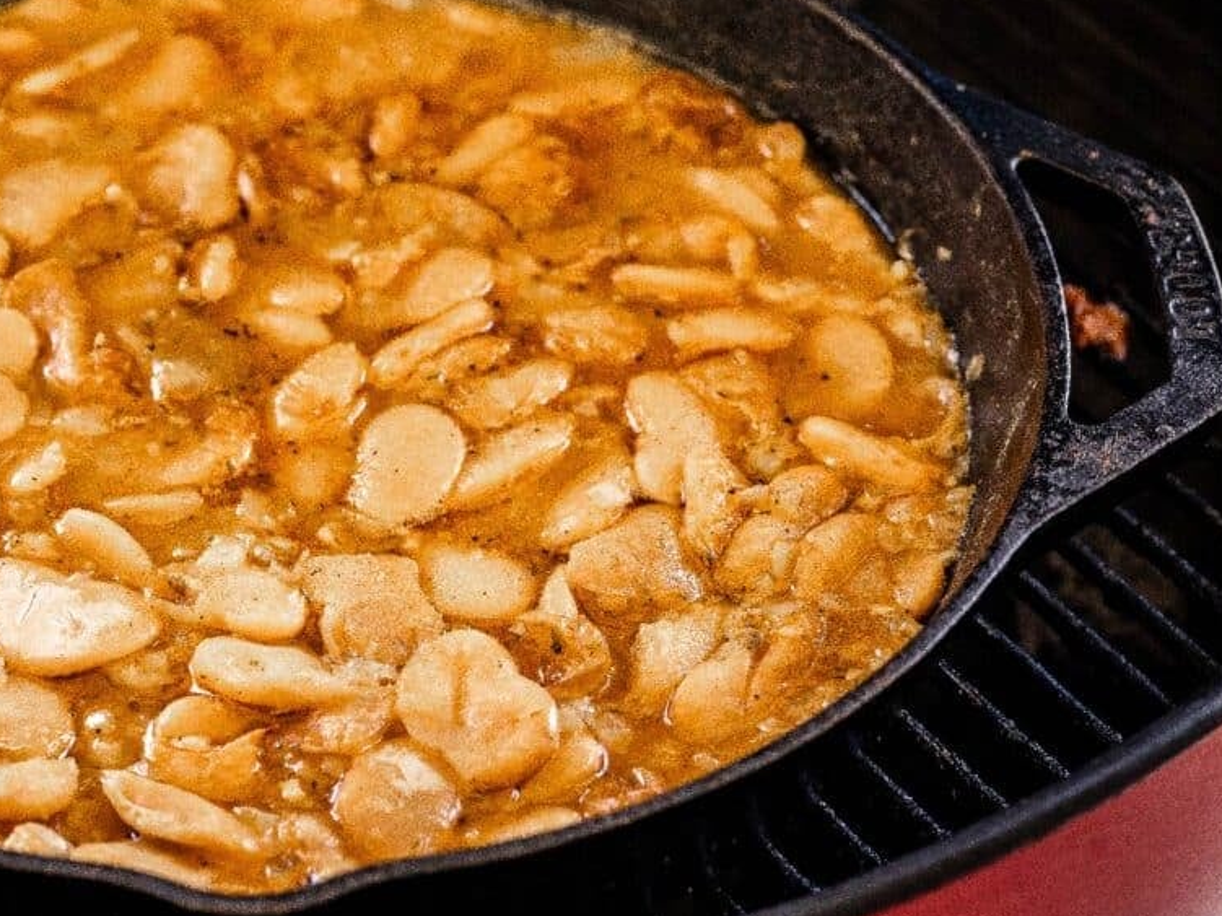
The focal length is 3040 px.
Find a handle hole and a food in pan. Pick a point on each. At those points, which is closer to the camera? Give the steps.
Handle hole: pixel (1105, 283), depth ≈ 64.8 cm
Food in pan: pixel (238, 431), depth ≈ 56.0 cm
Depths: 56.0 < 64.8
Closer: food in pan
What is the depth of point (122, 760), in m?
0.520
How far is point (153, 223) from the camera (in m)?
0.602
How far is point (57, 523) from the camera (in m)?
0.546
